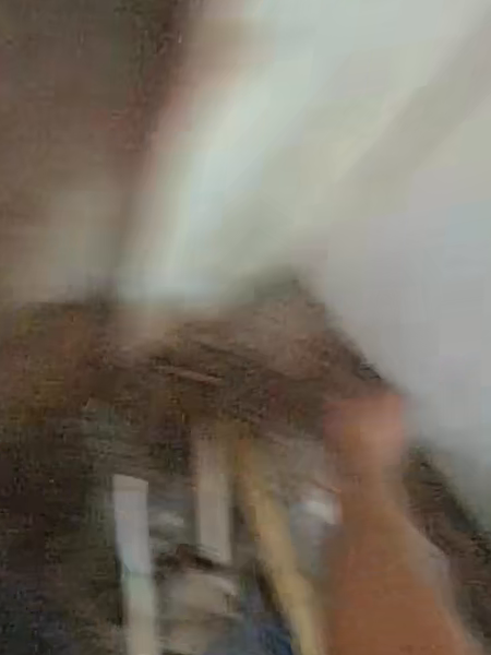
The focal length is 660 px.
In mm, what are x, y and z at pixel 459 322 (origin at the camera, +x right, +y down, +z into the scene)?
(200, -1, 667)

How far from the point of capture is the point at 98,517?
646 mm

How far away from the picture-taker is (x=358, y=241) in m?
0.74

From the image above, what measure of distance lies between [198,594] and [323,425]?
0.22m

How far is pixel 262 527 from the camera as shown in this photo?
667mm

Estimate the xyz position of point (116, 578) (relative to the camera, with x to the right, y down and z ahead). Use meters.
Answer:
(-0.130, 0.254, 0.636)

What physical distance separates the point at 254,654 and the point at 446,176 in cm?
48.6

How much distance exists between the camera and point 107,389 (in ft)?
2.15

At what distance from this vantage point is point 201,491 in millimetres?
662

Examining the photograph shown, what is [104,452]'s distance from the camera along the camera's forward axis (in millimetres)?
653

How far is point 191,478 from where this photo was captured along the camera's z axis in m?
0.66

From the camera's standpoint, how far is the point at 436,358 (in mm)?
688

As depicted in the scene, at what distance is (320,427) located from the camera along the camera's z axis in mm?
692

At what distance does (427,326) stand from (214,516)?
28.3 cm

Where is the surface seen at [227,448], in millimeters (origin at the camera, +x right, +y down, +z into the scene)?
(-18, 124, 675)

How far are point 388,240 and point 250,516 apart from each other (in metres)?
0.31

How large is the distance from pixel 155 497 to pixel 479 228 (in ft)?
1.29

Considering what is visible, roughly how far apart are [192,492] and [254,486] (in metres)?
0.07
